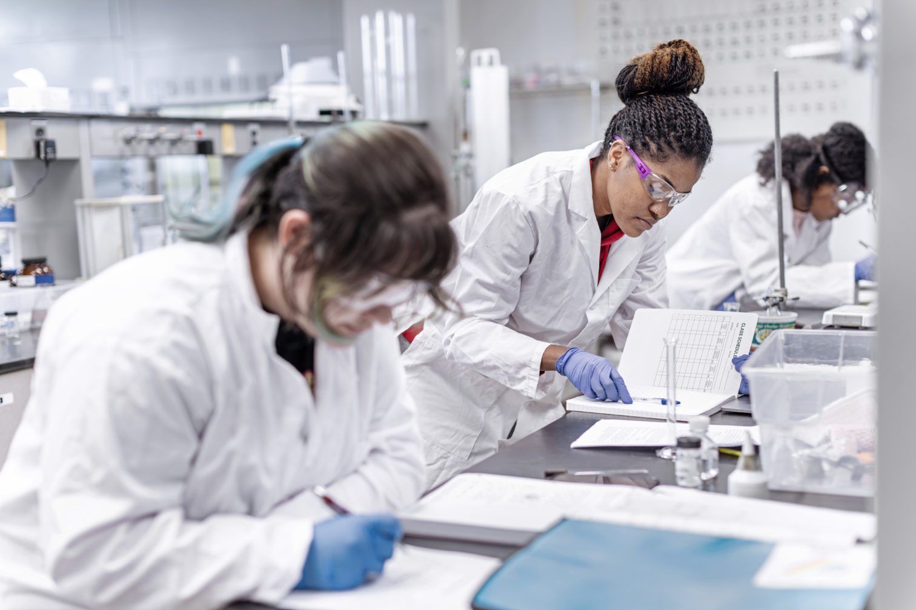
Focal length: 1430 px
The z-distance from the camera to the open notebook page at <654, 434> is 2.214 metres.
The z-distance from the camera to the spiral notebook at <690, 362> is 2.520 metres.
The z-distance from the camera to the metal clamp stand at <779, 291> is 2.812 metres.
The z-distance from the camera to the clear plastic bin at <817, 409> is 1.984 metres.
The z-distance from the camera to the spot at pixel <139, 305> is 1.703 metres.
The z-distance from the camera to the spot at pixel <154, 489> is 1.683 metres.
